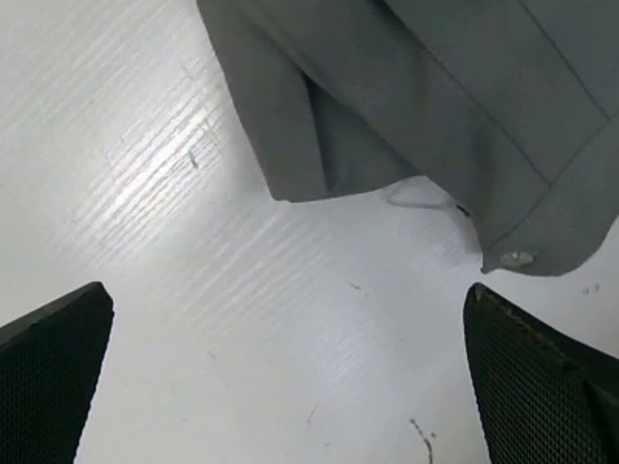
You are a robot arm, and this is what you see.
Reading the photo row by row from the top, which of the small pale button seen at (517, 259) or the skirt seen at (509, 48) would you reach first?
The skirt.
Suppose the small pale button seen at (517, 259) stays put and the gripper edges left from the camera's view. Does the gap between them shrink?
No.
